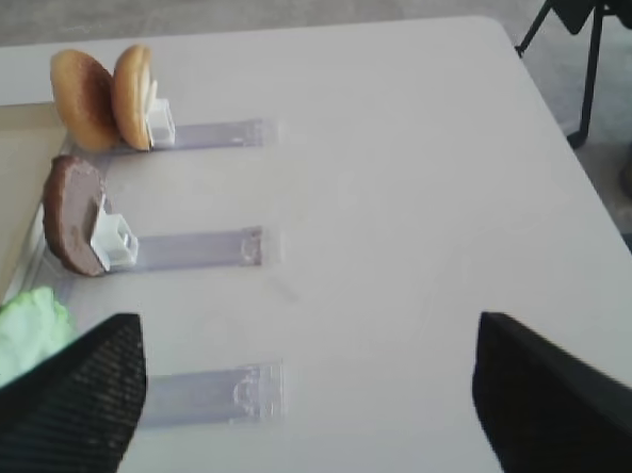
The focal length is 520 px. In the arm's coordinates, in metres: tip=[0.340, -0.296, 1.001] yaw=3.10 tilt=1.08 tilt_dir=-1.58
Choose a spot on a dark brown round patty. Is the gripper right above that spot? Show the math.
Dark brown round patty: at (75, 185)
Where the gripper would land: below the picture
Error right in the picture ≈ -0.173 m
Error up in the picture ≈ 0.204 m
Picture right, in the arm's axes = (cos(yaw), sin(yaw)) = (cos(3.10), sin(3.10)) = (-0.999, 0.042)
Picture up, in the arm's axes = (-sin(yaw), cos(yaw)) = (-0.042, -0.999)
Move = error right * picture right + error up * picture up = -0.173 * (-0.999, 0.042) + 0.204 * (-0.042, -0.999) = (0.164, -0.211) m
Target = tip + move = (0.340, -0.296) + (0.164, -0.211) = (0.504, -0.507) m
Length of the move = sqrt(0.164^2 + (-0.211)^2) = 0.267 m
Lined up (within 0.02 m)? 0.267 >= 0.02, so no
